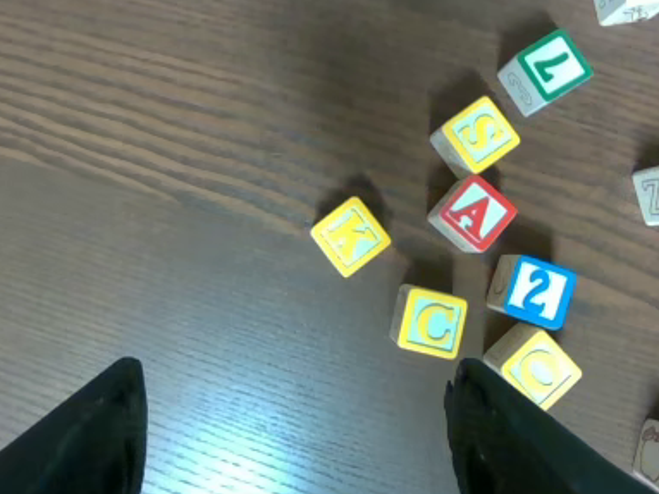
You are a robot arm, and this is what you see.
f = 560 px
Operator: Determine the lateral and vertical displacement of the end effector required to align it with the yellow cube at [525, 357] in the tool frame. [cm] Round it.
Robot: 11 cm to the right, 12 cm down
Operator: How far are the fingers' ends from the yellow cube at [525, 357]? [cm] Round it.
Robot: 22 cm
